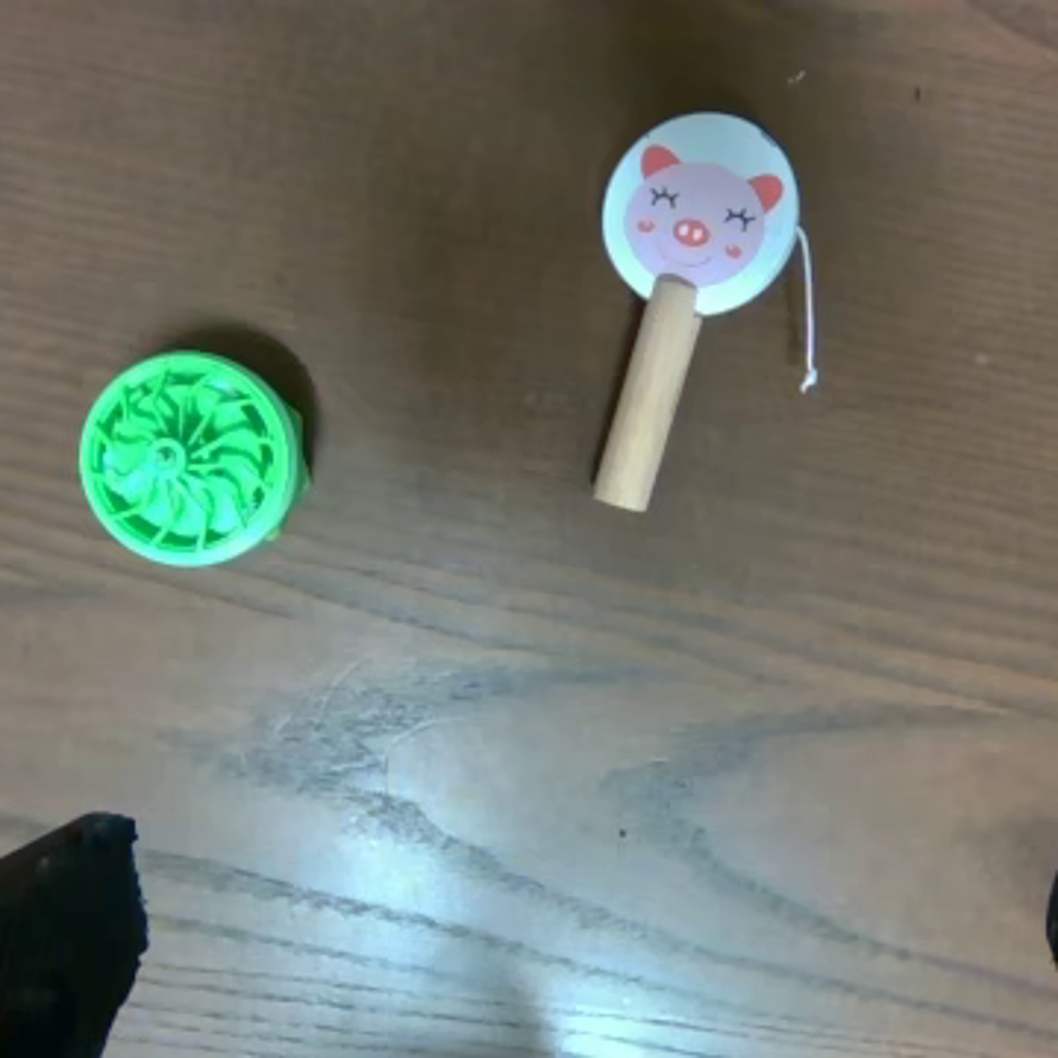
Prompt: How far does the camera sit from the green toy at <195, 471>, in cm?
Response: 22.8 cm.

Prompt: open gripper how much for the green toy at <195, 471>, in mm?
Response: 53 mm.

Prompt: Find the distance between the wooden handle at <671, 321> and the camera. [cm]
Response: 24.0 cm.

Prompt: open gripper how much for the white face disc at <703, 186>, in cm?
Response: 4.9 cm.

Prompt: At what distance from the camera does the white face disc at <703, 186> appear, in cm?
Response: 23.9 cm.

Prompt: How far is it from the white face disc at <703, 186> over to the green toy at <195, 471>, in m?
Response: 0.143 m.

